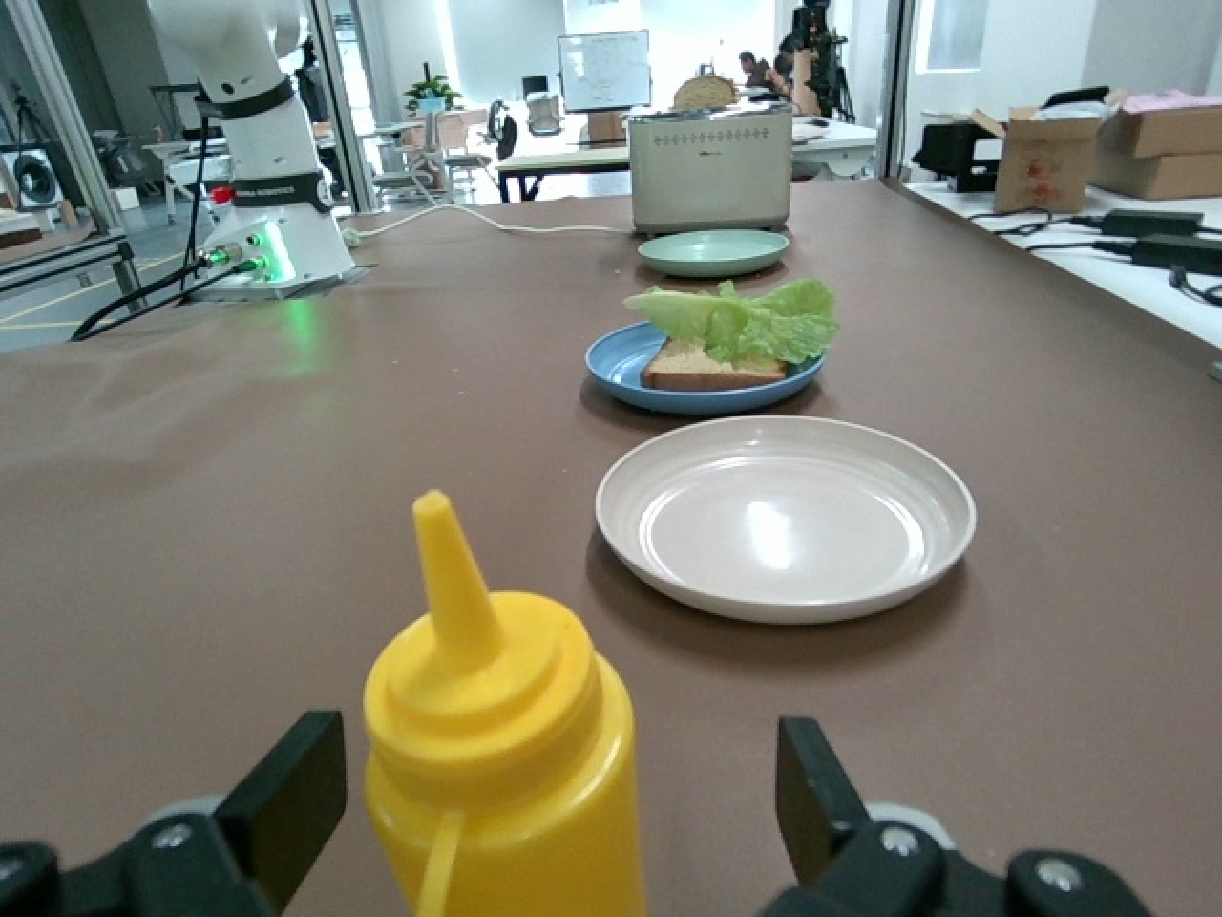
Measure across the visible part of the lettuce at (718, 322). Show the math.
Actual size: about 14.5 cm
Opposite edges: (654, 324), (833, 320)
Size in the image = sqrt((833 - 654)^2 + (324 - 320)^2) = 179 px
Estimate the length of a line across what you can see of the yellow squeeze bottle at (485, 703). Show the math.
Actual size: about 4.3 cm
Opposite edges: (365, 703), (629, 703)
Size in the image = 629 - 365 = 264 px
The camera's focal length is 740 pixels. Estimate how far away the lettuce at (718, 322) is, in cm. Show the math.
Depth = focal length * actual size / size in the image = 740 * 14.5 / 179 = 59.9 cm
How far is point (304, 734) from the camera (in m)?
0.14
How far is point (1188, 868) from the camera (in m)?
0.23
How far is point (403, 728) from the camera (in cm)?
10.8
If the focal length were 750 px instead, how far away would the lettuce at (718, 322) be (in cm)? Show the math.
Depth = focal length * actual size / size in the image = 750 * 14.5 / 179 = 60.8 cm
